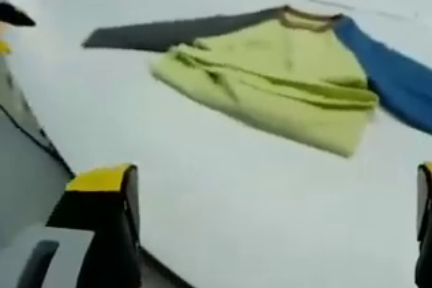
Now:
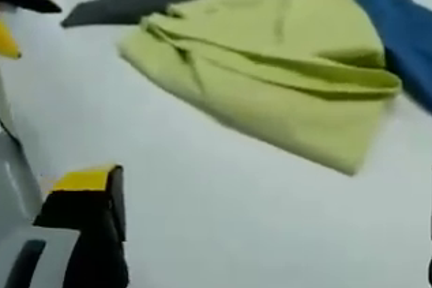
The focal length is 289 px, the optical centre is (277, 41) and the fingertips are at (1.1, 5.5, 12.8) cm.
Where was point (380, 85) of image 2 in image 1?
[362, 100]
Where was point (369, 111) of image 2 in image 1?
[356, 117]
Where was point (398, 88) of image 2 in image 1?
[376, 102]
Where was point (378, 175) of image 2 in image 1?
[366, 159]
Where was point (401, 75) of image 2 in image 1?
[378, 94]
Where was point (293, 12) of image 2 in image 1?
[297, 51]
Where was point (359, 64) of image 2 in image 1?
[347, 86]
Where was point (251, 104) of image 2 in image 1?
[270, 111]
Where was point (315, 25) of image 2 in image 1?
[315, 60]
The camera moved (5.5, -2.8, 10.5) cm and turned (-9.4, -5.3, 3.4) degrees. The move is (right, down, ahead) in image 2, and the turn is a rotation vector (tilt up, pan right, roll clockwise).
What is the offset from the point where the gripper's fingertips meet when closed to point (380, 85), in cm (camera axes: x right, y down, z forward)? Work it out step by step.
Match in image 1: (362, 100)
Lens distortion: small
Without the rotation = (362, 100) rotated by (9.4, 5.3, -3.4) degrees = (392, 47)
Disparity in y = 47 - 85 = -38 px
Pixels from centre = 47 - 41 = 6 px
Depth = (focal length * move down - pixels from centre * move ahead) / disparity = (289 * (-2.8) - 6 * 10.5) / (-38) = (-809.2 - 63) / (-38) = -872.2 / (-38) = 23.0 cm
Right of the camera ≈ 8.6 cm
Down from the camera ≈ 3.7 cm
From the fingertips = (right, down, depth) - fingertips = (8.6, 3.7, 23.0) - (1.1, 5.5, 12.8) = (7.5, -1.8, 10.2) cm
Would the fingertips close on that exact spot? no
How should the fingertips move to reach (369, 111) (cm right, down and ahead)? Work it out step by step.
Match in image 1: (356, 117)
Lens distortion: small
Without the rotation = (356, 117) rotated by (9.4, 5.3, -3.4) degrees = (386, 64)
Disparity in y = 64 - 111 = -47 px
Pixels from centre = 64 - 41 = 23 px
Depth = (focal length * move down - pixels from centre * move ahead) / disparity = (289 * (-2.8) - 23 * 10.5) / (-47) = (-809.2 - 241.5) / (-47) = -1050.7 / (-47) = 22.4 cm
Right of the camera ≈ 7.6 cm
Down from the camera ≈ 5.7 cm
From the fingertips = (right, down, depth) - fingertips = (7.6, 5.7, 22.4) - (1.1, 5.5, 12.8) = (6.5, 0.2, 9.6) cm
Would the fingertips close on that exact spot? no
